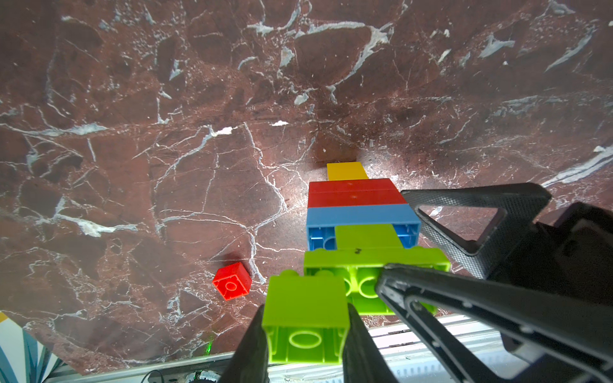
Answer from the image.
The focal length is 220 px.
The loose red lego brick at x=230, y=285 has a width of 0.040 metres.
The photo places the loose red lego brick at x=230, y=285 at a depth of 0.256 metres.
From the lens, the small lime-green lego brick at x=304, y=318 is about 0.078 metres away.
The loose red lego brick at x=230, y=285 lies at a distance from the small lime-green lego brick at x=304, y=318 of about 0.209 metres.
